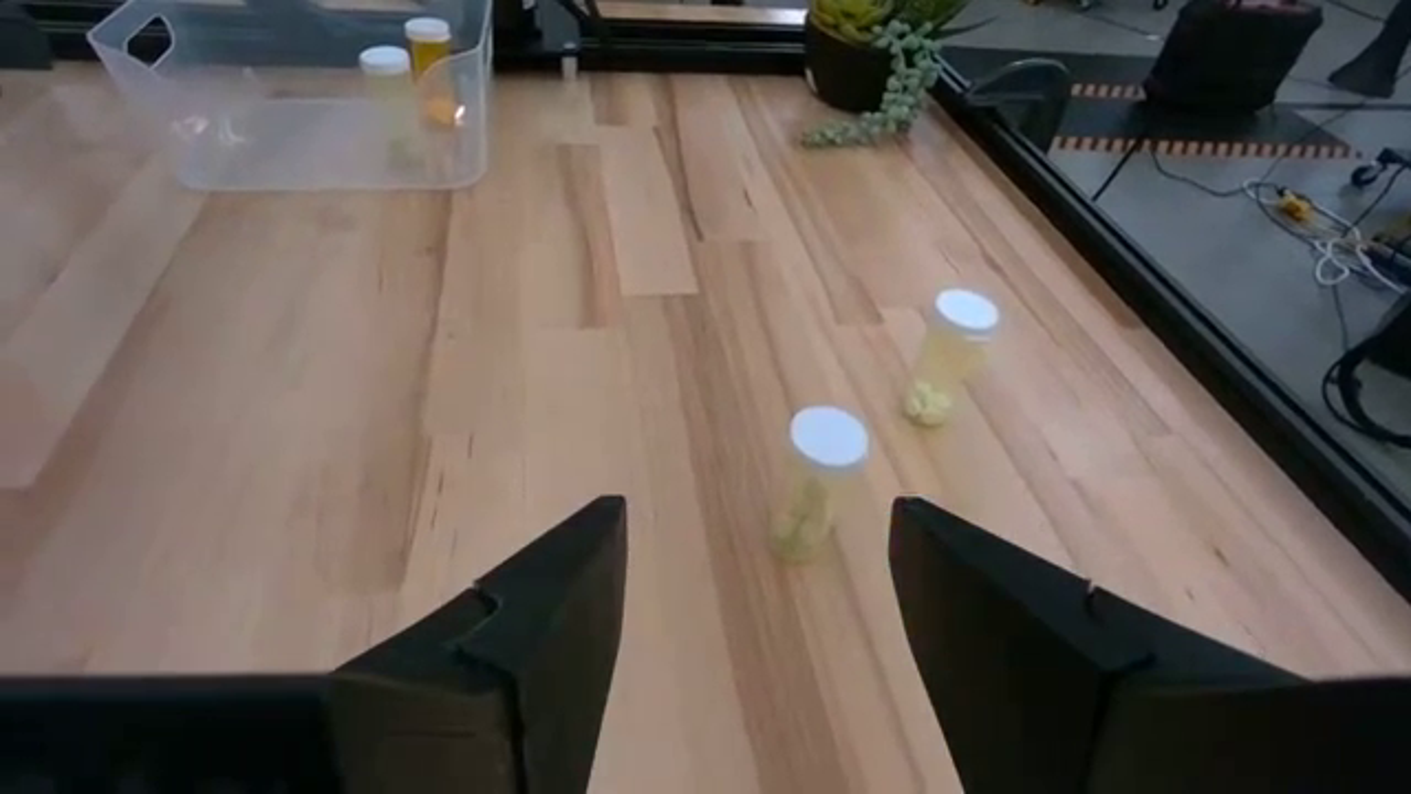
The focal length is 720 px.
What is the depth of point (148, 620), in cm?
23.5
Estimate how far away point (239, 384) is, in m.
0.31
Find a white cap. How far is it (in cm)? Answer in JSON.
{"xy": [825, 428], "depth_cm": 24.0}
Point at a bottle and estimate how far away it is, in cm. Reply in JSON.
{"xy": [962, 316], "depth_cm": 29.3}
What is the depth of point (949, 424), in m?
0.34
